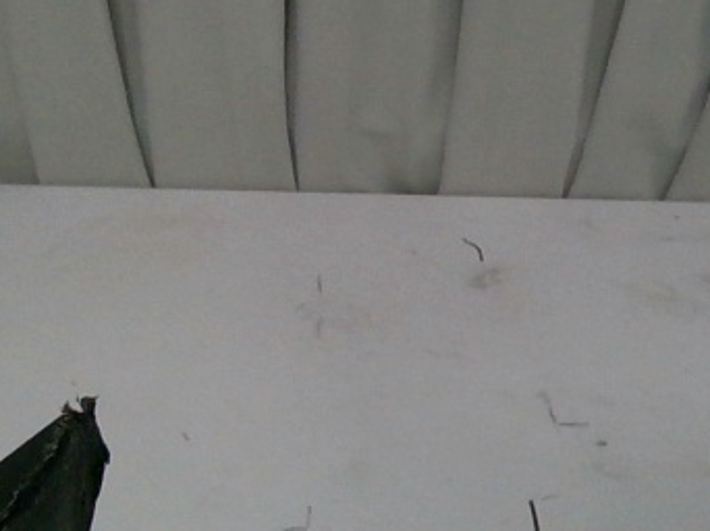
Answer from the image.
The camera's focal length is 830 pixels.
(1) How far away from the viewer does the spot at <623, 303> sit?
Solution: The spot at <623, 303> sits about 22.8 inches away.
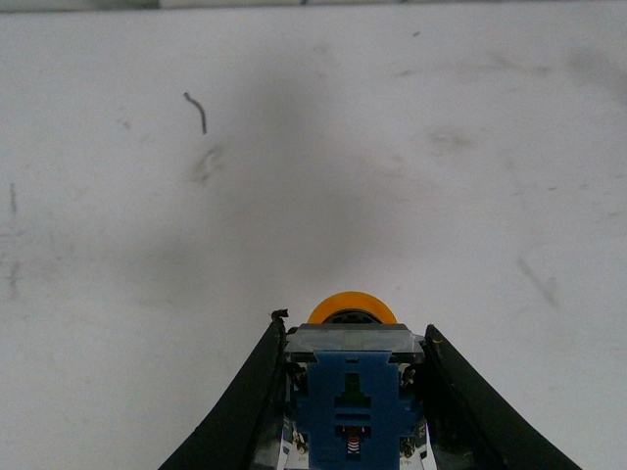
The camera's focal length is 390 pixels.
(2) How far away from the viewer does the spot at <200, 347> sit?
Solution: The spot at <200, 347> sits about 9.0 inches away.
